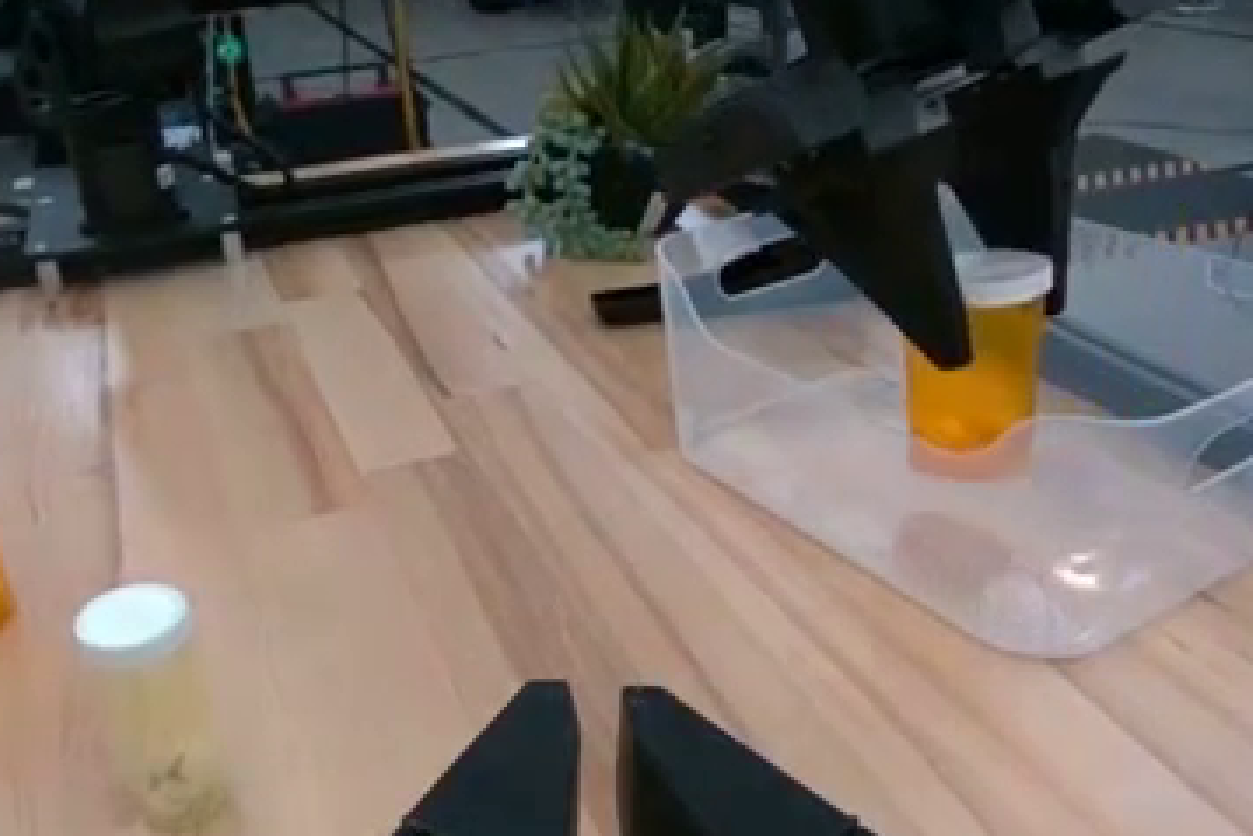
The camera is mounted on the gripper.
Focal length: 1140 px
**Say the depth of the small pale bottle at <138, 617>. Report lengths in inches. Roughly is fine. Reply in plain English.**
Close to 11 inches.

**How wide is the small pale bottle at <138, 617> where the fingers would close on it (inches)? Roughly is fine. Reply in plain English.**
It measures about 1 inch.

